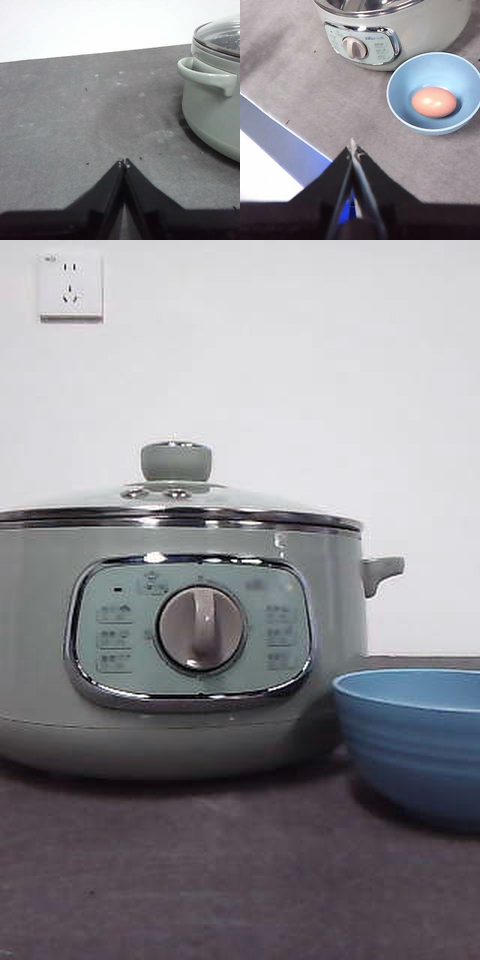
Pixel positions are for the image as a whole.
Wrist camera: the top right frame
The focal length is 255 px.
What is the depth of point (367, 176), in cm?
9.6
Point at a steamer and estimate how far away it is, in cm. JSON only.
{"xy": [394, 15], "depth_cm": 31.5}
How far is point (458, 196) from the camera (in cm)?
31.4
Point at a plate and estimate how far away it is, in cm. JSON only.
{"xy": [405, 81], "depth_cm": 38.1}
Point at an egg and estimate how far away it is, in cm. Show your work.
Pixel: (433, 102)
Edges: (410, 100), (456, 104)
Apparent size = √((456 − 410)² + (104 − 100)²) = 46 px
Physical size ≈ 6.1 cm
Distance = focal length × physical size / apparent size = 255 × 6.1 / 46 = 33.8 cm
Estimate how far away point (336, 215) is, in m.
0.081
